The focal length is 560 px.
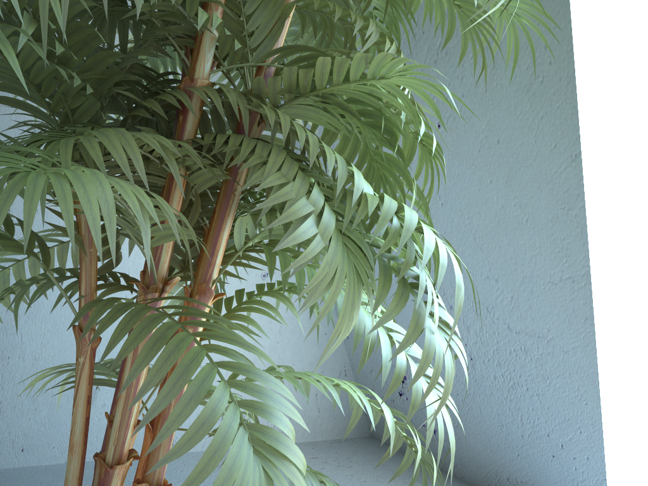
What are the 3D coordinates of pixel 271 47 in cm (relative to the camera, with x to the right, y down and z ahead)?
(-7, -25, 71)

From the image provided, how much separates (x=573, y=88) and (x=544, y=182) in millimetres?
259

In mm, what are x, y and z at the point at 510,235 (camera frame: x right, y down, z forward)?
(547, -23, 1640)

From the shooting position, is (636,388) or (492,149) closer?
(492,149)

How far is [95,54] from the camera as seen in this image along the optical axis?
0.59 m

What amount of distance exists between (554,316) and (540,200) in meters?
0.37

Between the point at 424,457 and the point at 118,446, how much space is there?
0.43 metres

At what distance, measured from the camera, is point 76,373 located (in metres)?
0.69

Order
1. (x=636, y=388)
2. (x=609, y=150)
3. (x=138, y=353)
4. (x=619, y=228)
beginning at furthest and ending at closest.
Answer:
(x=636, y=388), (x=619, y=228), (x=609, y=150), (x=138, y=353)

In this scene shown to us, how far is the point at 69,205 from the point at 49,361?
147 centimetres

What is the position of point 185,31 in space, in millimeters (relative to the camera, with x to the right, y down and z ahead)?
(-168, -255, 678)

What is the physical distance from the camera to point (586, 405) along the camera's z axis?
5.67 feet

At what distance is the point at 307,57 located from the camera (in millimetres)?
704

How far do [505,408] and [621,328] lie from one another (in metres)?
0.49

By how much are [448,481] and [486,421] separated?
41 centimetres

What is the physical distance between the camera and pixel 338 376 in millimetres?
2530

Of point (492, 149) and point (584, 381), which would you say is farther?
point (584, 381)

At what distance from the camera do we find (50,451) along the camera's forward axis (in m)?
1.69

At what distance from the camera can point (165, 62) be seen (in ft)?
3.25

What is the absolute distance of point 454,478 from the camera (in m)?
2.38

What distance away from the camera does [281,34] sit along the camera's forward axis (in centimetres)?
72

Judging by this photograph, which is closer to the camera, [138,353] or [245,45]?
[138,353]

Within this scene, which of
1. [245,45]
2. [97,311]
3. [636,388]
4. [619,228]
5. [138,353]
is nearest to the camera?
[97,311]
